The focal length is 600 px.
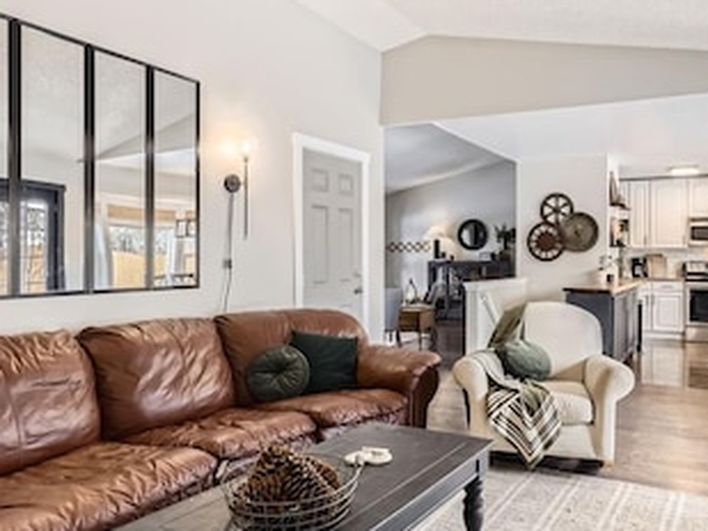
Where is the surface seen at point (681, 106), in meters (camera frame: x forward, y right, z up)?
(4.08, 2.45, 1.19)

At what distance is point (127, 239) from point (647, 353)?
5.84 m

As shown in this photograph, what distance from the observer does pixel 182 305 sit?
366 cm

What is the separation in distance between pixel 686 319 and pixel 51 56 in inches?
293

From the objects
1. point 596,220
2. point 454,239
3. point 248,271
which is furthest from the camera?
point 454,239

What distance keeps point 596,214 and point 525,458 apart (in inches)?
145

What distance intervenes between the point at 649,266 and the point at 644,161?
2.19 meters

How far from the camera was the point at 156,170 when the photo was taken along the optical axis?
138 inches

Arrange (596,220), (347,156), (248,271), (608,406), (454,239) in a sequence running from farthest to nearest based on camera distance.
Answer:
1. (454,239)
2. (596,220)
3. (347,156)
4. (248,271)
5. (608,406)

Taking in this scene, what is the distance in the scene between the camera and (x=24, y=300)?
2.92 m

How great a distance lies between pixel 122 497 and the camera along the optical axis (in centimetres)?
210

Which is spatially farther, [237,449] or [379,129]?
[379,129]

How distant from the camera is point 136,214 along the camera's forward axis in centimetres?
339

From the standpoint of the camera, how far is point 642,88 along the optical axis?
3.94 meters

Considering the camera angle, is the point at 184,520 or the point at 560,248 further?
the point at 560,248

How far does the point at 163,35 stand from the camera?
11.6 ft

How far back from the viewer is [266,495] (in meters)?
1.62

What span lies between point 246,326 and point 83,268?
2.86 feet

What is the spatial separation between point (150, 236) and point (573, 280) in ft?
14.3

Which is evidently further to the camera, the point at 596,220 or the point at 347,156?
the point at 596,220

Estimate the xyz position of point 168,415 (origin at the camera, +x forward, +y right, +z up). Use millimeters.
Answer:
(2944, -822, -692)

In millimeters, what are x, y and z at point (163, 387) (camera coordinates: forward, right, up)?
(2981, -853, -572)

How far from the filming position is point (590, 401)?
316cm
